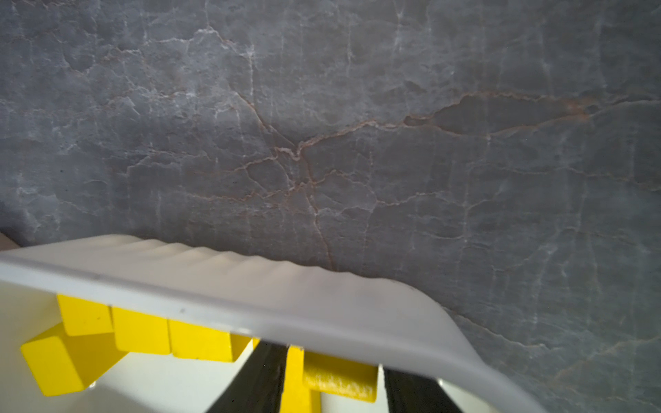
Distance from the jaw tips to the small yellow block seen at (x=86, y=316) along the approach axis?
8 mm
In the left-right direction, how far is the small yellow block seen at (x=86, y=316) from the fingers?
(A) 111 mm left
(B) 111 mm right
A
